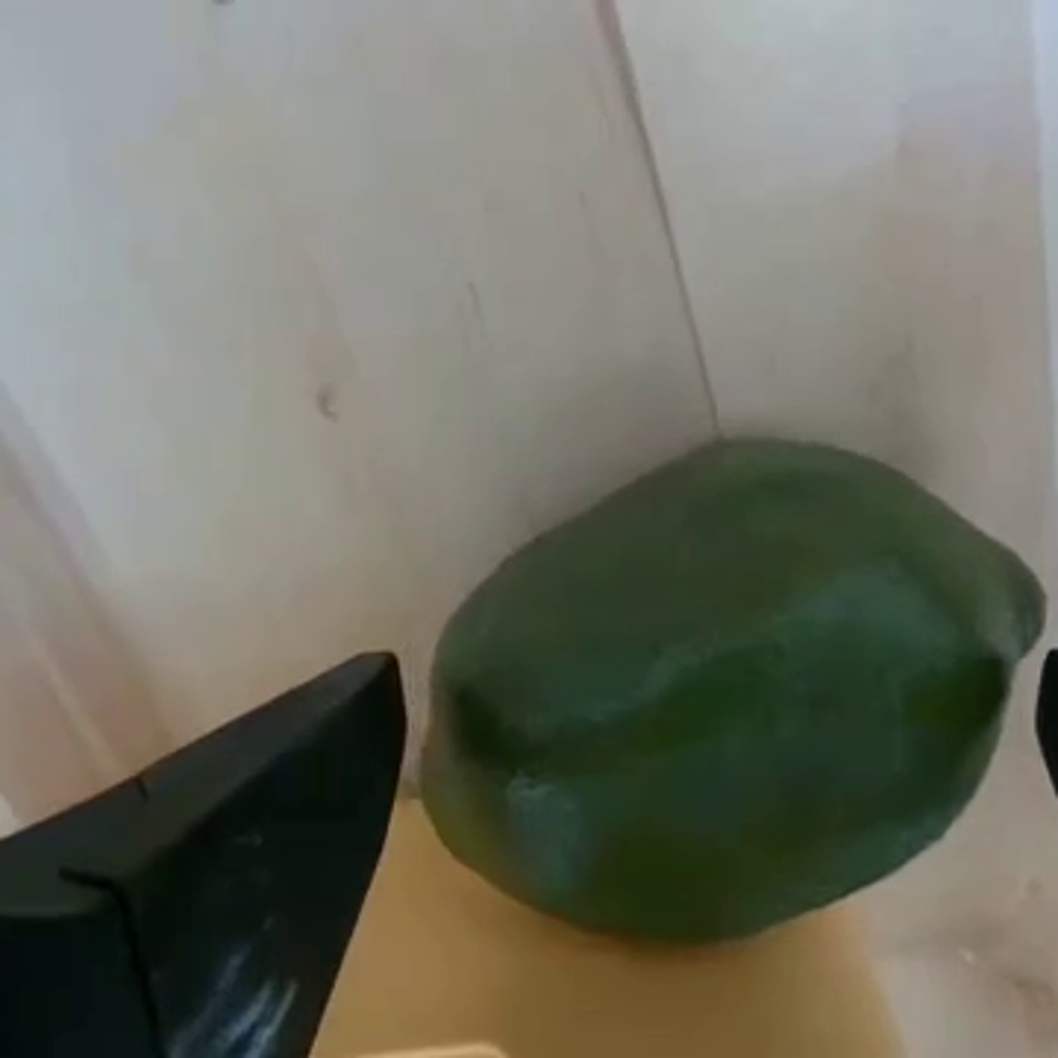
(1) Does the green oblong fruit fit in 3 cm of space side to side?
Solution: no
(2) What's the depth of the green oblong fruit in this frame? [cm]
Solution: 9.8 cm
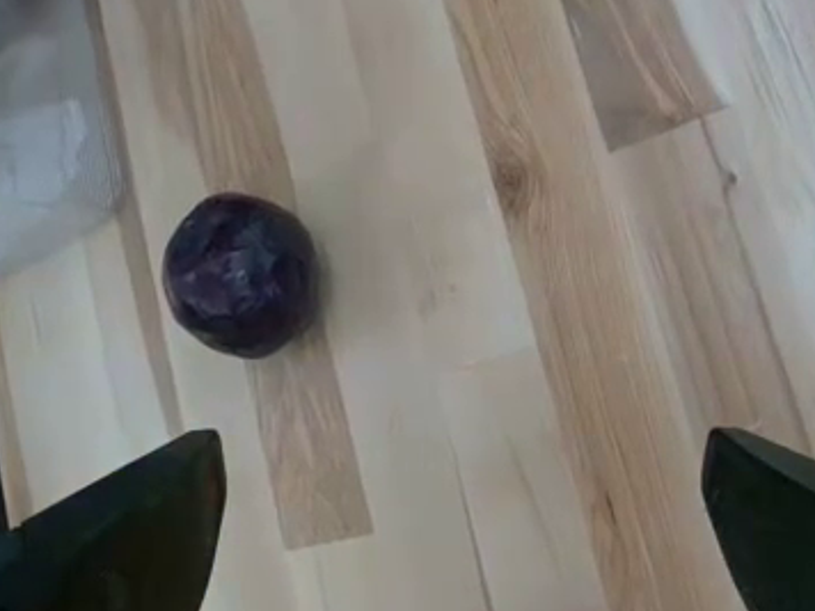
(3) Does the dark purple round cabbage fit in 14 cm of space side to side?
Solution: yes
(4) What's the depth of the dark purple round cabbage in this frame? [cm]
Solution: 27.9 cm
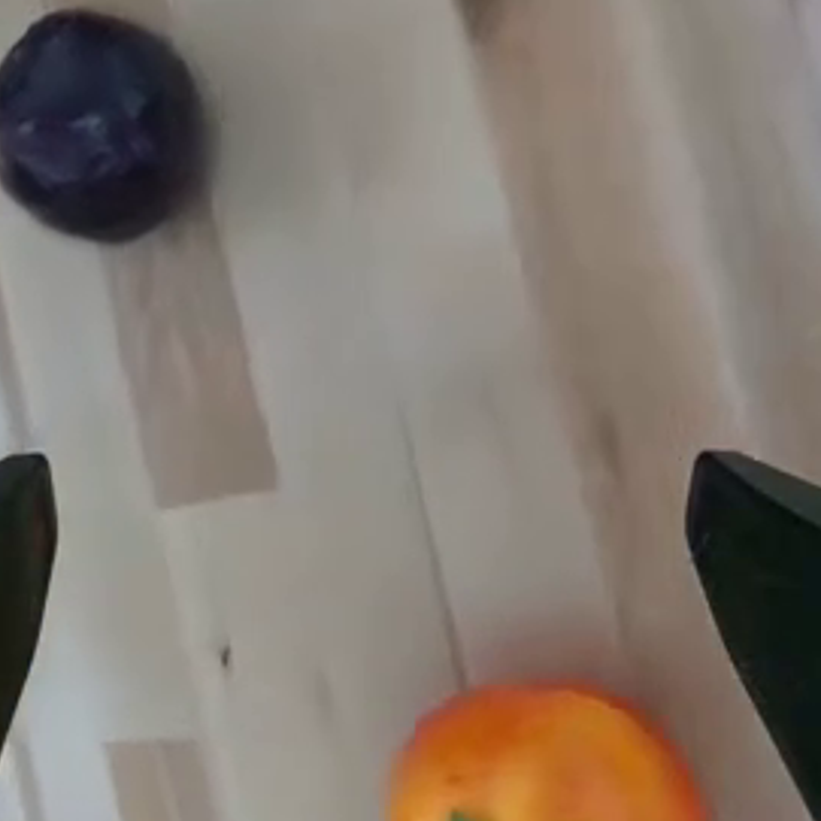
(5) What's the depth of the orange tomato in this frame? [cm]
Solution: 21.3 cm
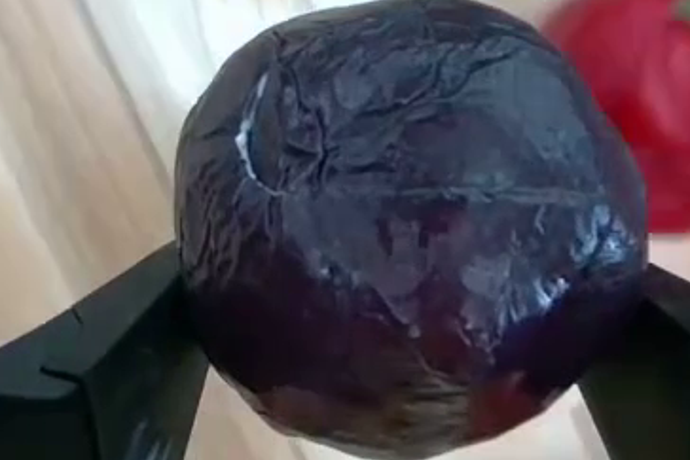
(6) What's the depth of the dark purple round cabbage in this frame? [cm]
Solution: 6.4 cm
